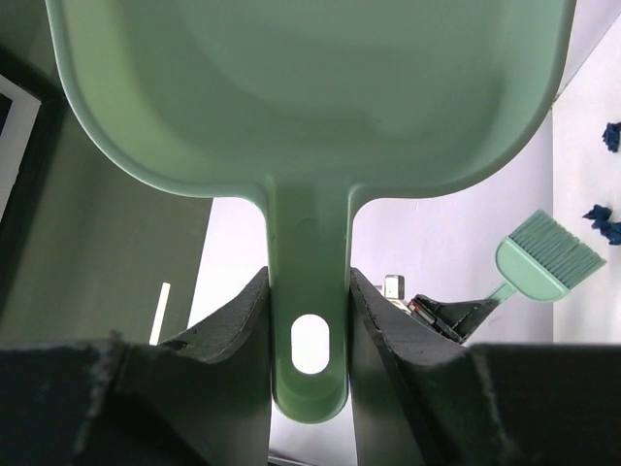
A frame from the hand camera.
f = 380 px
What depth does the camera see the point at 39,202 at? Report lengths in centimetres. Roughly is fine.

154 centimetres

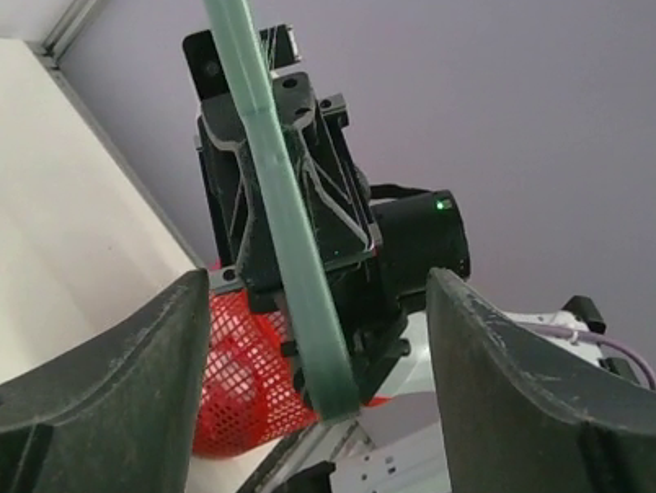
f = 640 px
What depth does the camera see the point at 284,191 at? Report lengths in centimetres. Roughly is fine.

15 centimetres

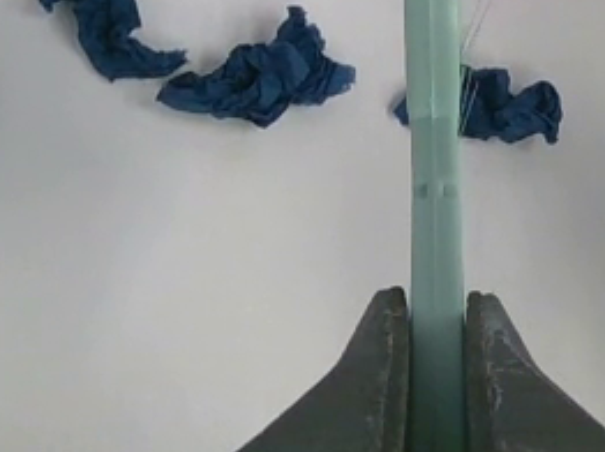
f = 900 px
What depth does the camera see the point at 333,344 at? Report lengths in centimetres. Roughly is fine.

40 centimetres

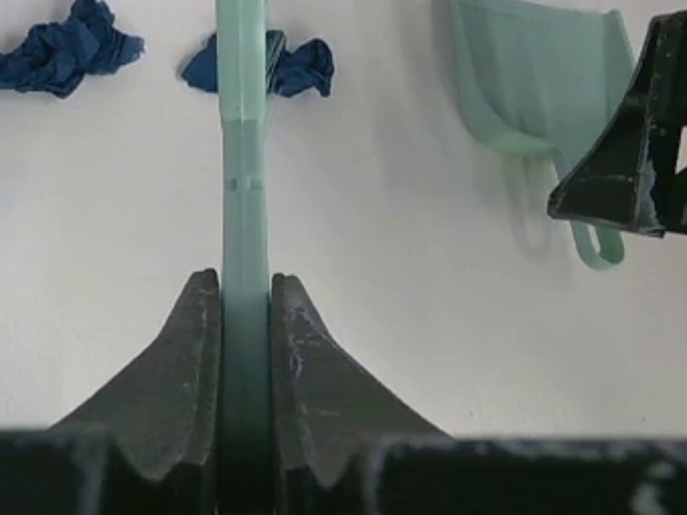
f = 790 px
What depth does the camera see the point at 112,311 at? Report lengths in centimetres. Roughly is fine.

39 centimetres

